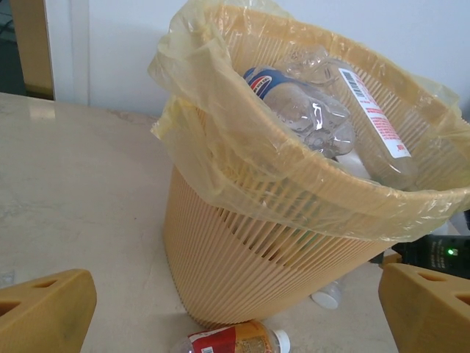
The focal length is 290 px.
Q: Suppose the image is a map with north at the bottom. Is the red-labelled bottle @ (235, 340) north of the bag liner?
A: Yes.
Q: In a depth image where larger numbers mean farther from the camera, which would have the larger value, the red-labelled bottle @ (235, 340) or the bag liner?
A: The red-labelled bottle.
